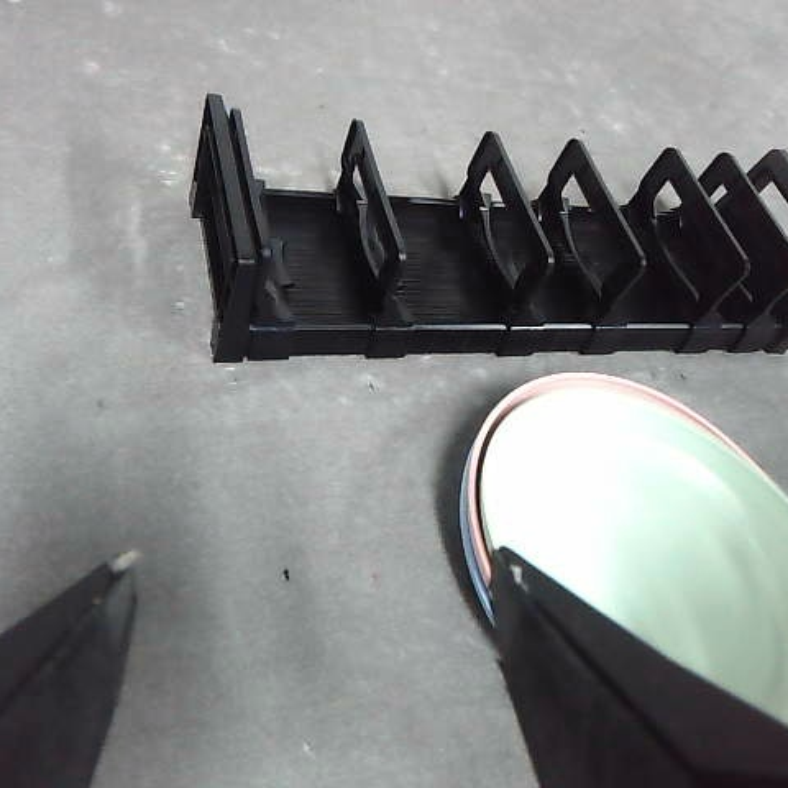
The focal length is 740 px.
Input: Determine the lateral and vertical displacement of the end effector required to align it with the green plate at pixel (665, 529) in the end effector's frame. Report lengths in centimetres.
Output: Right 19.0 centimetres, down 14.0 centimetres.
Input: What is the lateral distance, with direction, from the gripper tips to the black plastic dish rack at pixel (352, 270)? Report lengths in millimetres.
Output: Right 22 millimetres.
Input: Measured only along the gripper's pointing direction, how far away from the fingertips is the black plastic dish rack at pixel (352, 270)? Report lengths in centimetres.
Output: 34.0 centimetres.
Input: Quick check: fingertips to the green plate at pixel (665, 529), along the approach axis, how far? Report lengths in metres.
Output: 0.251 metres.
